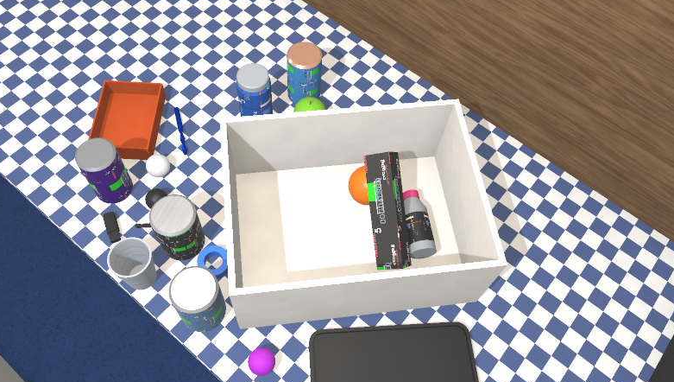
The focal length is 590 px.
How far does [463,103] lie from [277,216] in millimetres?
451

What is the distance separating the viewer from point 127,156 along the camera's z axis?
42.91 inches

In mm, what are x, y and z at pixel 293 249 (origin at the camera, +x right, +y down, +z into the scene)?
(-76, 102, 1027)

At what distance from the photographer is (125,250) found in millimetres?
946

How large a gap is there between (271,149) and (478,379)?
51.2 centimetres

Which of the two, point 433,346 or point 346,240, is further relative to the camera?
point 346,240

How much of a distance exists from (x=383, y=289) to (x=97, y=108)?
645mm

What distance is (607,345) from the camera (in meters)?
0.98

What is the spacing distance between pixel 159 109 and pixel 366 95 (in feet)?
1.35

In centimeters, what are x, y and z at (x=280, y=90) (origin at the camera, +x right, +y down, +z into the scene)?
(-11.6, -20.5, 119.4)

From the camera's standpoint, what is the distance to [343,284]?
2.733 ft

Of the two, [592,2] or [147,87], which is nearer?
[592,2]

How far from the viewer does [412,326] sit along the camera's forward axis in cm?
96.6

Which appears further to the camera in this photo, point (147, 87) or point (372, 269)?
point (147, 87)

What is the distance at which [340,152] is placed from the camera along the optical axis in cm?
107.4

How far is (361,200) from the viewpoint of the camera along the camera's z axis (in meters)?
1.03

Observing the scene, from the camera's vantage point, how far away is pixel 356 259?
3.361 feet
